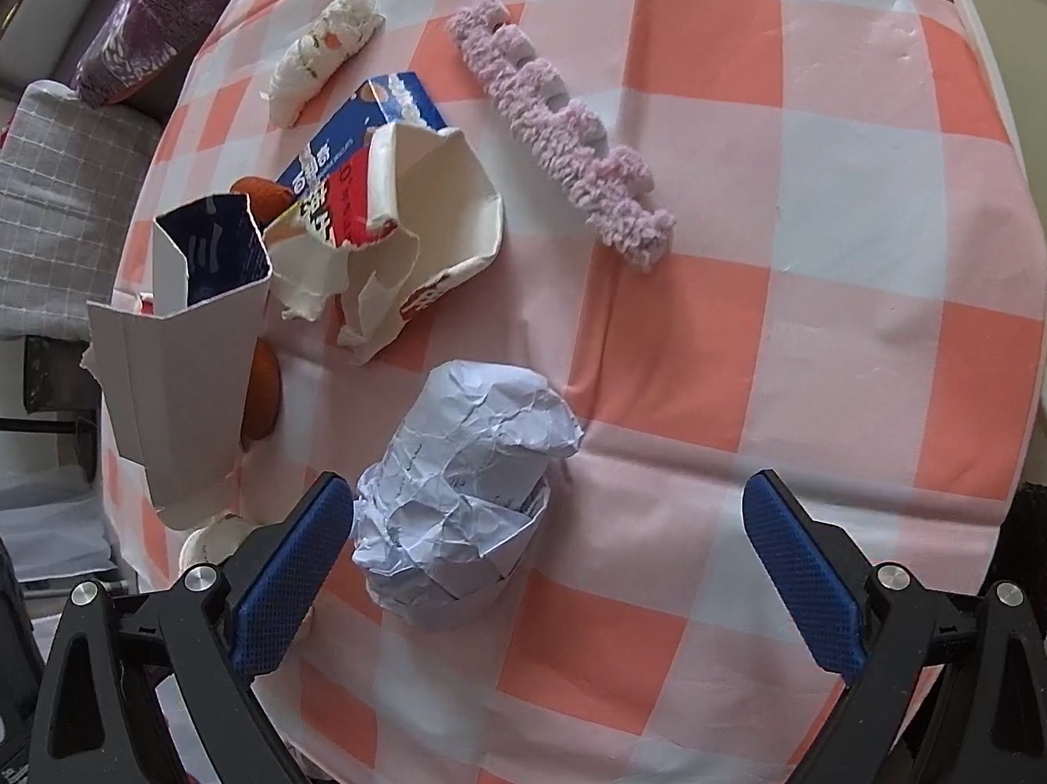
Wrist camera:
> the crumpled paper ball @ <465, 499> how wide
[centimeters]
4.9 cm
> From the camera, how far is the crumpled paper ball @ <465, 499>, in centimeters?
12.0 cm
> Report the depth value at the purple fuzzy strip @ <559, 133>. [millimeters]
149 mm
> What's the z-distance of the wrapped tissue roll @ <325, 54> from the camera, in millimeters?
202 mm
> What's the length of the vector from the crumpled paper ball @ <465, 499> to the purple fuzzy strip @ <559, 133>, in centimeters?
11.7 cm
